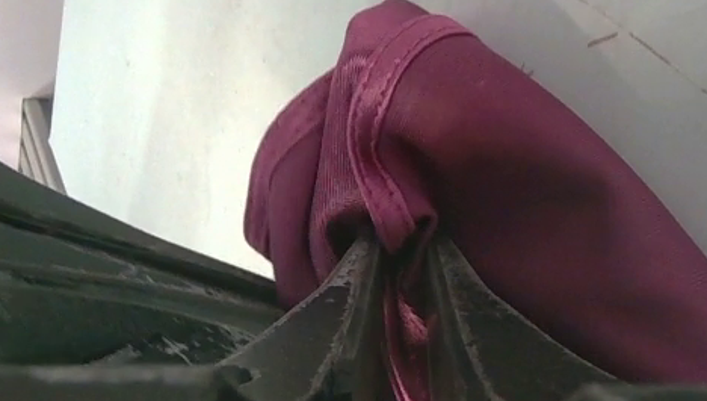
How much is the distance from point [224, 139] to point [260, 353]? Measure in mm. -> They're about 180 millimeters apart.
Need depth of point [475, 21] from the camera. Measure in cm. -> 14.2 centimeters from the camera.
